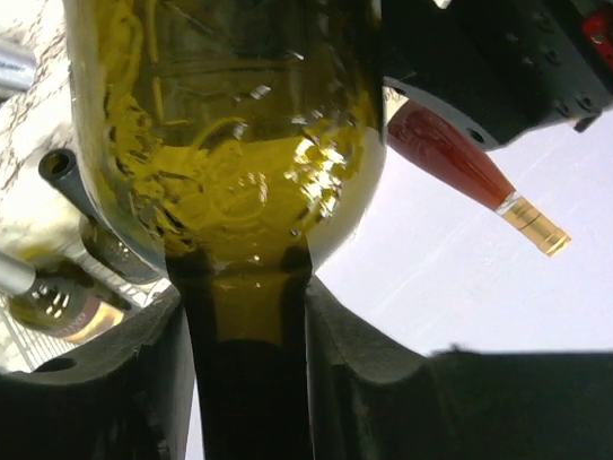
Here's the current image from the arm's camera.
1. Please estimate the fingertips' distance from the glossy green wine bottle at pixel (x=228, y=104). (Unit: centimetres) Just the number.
7.3
